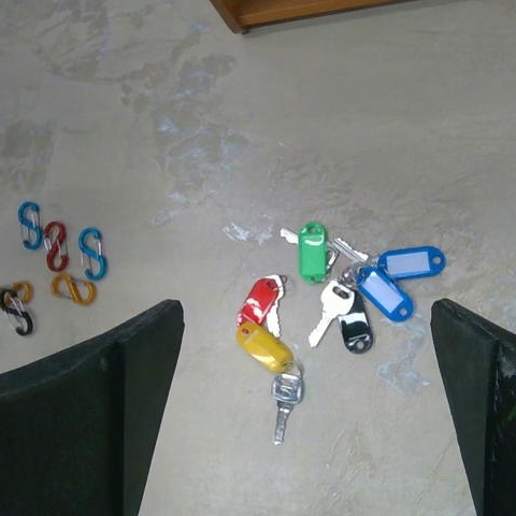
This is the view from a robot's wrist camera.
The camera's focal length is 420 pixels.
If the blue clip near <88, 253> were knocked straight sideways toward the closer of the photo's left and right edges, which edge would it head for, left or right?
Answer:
left
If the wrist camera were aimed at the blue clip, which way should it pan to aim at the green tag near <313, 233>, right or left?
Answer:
right
